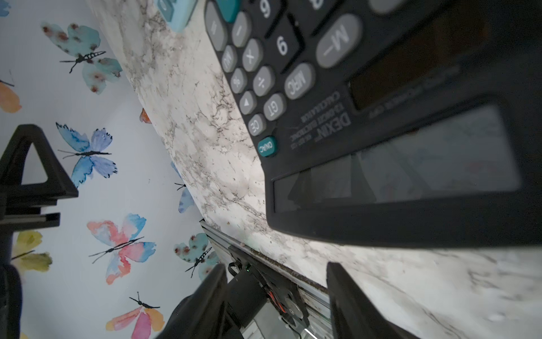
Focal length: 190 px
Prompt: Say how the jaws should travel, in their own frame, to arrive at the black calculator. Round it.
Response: Right: 4 centimetres, up: 8 centimetres, forward: 0 centimetres

